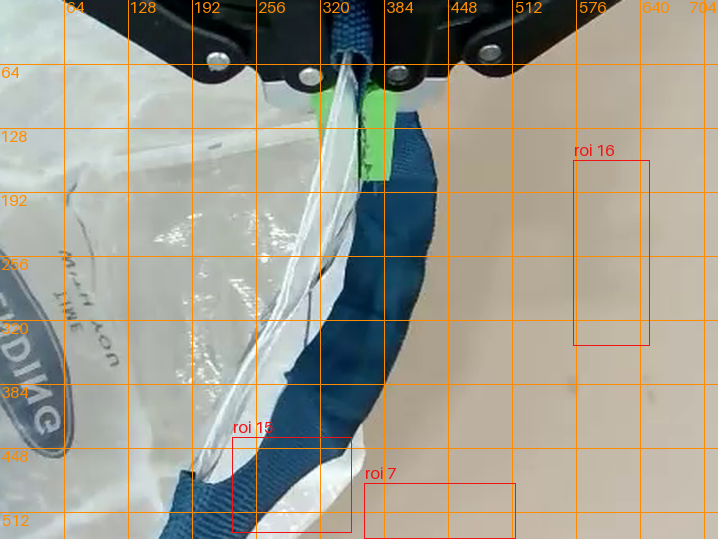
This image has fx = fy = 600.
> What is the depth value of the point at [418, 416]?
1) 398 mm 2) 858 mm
1
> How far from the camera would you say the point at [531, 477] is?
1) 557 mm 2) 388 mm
2
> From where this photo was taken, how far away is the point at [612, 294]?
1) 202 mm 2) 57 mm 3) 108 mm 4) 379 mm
4
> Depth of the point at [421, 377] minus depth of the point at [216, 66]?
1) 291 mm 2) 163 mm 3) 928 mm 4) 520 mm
1
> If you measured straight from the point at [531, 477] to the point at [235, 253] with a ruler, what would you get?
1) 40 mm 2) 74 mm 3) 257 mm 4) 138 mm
3
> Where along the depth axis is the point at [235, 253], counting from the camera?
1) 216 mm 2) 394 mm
2
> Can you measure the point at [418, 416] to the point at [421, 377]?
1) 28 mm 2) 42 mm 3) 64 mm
1
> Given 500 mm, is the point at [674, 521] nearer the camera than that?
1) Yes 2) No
1
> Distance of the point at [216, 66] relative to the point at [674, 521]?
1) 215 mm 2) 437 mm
2
